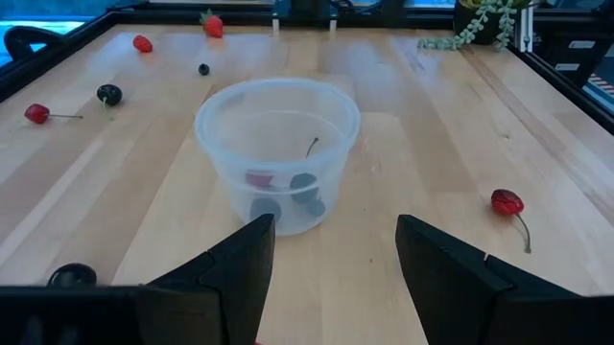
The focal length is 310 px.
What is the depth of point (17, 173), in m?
0.28
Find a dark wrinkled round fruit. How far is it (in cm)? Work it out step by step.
Pixel: (265, 205)
Opposite edges: (250, 208), (280, 210)
Apparent size = √((280 - 250)² + (210 - 208)²) = 30 px
Actual size ≈ 2.0 cm
Depth = focal length × actual size / apparent size = 310 × 2.0 / 30 = 20.7 cm
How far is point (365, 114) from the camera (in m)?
0.36
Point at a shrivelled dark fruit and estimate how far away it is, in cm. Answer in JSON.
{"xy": [109, 94], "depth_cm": 35.9}
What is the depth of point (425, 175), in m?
0.29
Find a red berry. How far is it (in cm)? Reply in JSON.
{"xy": [141, 43], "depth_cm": 47.5}
